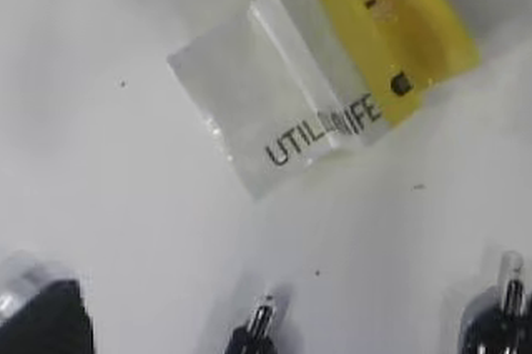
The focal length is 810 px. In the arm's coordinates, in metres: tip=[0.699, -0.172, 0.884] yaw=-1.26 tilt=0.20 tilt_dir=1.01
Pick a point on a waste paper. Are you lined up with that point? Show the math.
Waste paper: at (326, 60)
Going straight down, the gripper lands at: (334, 158)
Offset right in the picture ≈ -0.002 m
Offset up in the picture ≈ 0.025 m
Picture right, in the arm's axes = (cos(yaw), sin(yaw)) = (cos(-1.26), sin(-1.26)) = (0.306, -0.952)
Picture up, in the arm's axes = (-sin(yaw), cos(yaw)) = (0.952, 0.306)
Move = offset right × picture right + offset up × picture up = -0.002 × (0.306, -0.952) + 0.025 × (0.952, 0.306) = (0.023, 0.010) m
New position = tip + move = (0.699, -0.172) + (0.023, 0.010) = (0.722, -0.162) m
Distance to move = √(0.023² + 0.010²) = 0.025 m
Lined up (within 0.02 m)? 0.025 ≥ 0.02, so no
